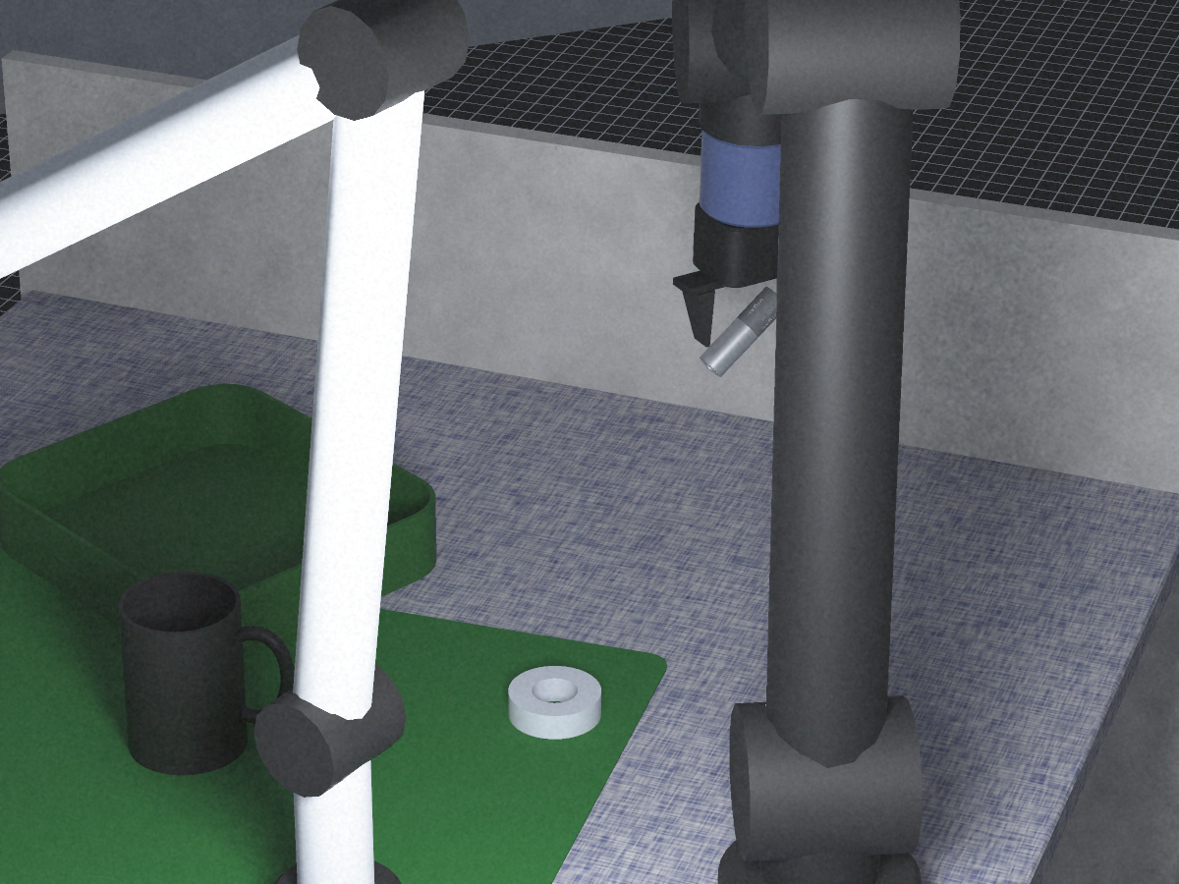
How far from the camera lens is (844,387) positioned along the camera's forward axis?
6.553 feet

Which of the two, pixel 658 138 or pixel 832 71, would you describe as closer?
pixel 832 71

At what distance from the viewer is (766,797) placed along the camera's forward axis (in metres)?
2.104

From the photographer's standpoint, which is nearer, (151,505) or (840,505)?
(840,505)

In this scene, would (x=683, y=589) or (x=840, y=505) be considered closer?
(x=840, y=505)

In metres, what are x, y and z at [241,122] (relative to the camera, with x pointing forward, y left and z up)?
(1.873, 0.190, 0.174)

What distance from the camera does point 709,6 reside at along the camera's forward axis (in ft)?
7.496

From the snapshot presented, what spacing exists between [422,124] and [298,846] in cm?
82.9

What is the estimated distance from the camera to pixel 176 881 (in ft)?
7.321

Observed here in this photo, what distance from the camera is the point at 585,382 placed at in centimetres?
284.7

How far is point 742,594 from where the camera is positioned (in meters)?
2.557

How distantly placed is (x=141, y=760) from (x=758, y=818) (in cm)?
47.5

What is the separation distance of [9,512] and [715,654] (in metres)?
0.543

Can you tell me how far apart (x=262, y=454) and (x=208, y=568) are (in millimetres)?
181

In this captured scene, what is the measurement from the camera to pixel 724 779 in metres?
2.342

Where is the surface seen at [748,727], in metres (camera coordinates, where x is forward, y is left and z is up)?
(2.119, -0.098, -0.176)

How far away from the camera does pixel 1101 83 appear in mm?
5015
